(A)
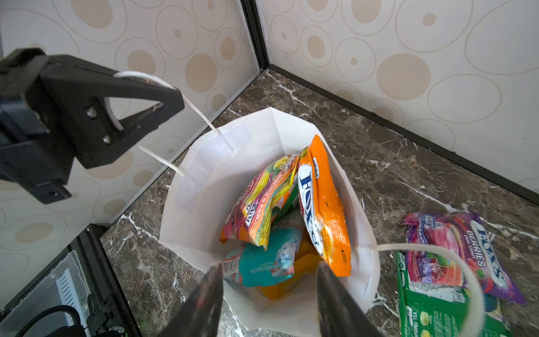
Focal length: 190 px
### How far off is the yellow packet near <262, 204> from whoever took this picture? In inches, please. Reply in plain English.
It's 8.8 in away.

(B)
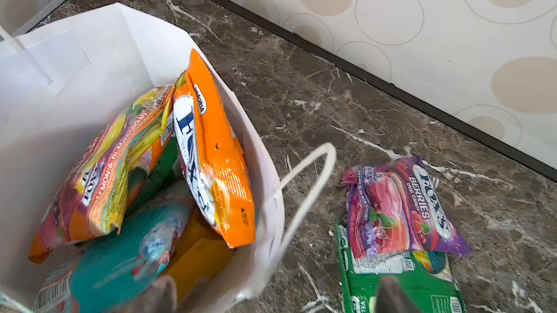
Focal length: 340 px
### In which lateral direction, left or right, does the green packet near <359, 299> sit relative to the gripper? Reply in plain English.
Right, as far as I can tell.

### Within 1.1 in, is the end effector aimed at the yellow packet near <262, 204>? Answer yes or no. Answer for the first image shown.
no

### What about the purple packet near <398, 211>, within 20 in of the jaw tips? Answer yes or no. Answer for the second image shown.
yes

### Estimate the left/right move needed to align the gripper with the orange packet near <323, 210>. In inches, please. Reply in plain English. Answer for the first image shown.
Probably 2.3 in to the right.

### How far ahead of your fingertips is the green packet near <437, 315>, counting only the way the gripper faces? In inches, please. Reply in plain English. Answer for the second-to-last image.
Roughly 4.0 in ahead of the tips.

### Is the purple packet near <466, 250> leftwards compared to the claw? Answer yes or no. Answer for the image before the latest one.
no

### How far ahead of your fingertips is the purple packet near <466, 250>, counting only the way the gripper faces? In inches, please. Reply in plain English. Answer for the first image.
I'd say 6.0 in.

